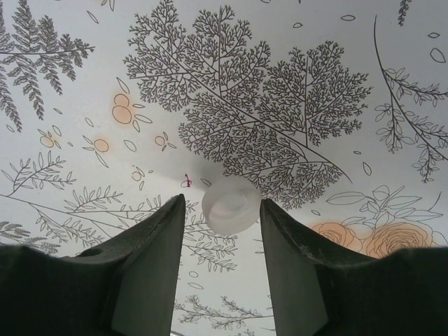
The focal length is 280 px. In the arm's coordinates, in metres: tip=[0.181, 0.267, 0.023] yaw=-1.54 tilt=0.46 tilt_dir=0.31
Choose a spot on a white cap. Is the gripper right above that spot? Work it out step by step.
White cap: pixel (232, 199)
Going straight down, the gripper lands at: (222, 200)
Error right in the image ≈ 0.006 m
Error up in the image ≈ 0.000 m
Image right, in the arm's axes = (cos(yaw), sin(yaw)) = (cos(-1.54), sin(-1.54)) = (0.031, -1.000)
Image up, in the arm's axes = (-sin(yaw), cos(yaw)) = (1.000, 0.031)
Move = error right × image right + error up × image up = 0.006 × (0.031, -1.000) + 0.000 × (1.000, 0.031) = (0.000, -0.006) m
New position = tip + move = (0.181, 0.267) + (0.000, -0.006) = (0.181, 0.261) m
Length of the move = √(0.000² + (-0.006)²) = 0.006 m
Lined up (within 0.02 m)? 0.006 < 0.02, so yes
